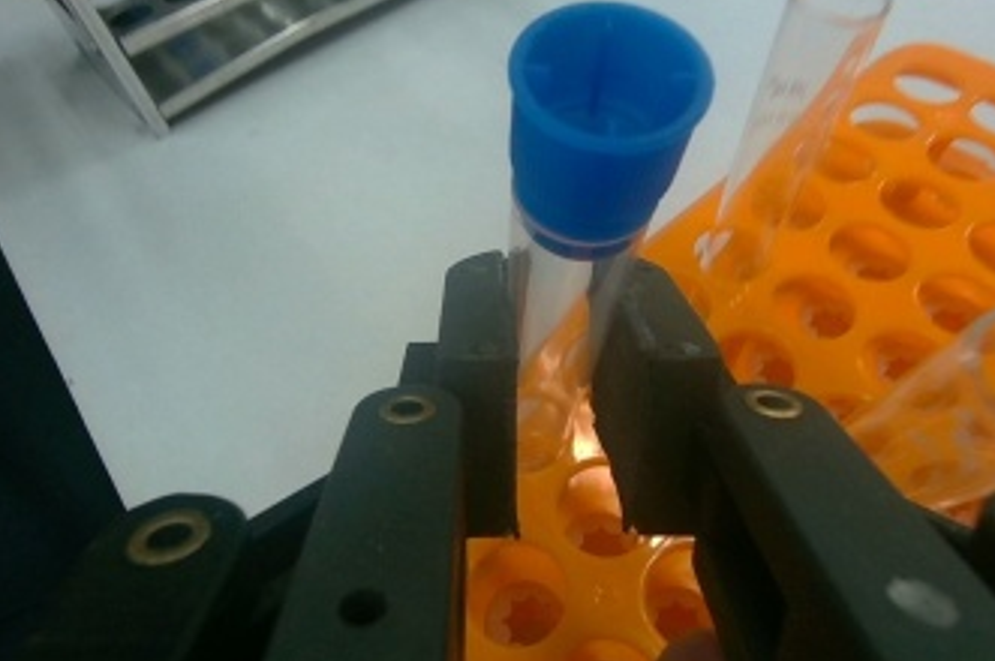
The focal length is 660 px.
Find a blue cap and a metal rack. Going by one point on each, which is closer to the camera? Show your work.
Blue cap: at (608, 67), depth ~ 6.8 cm
Metal rack: at (178, 19), depth ~ 26.0 cm
Compare the depths: 6.8 < 26.0
Answer: blue cap
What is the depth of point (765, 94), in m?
0.115
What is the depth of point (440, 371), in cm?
7.9
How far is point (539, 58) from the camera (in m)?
0.065
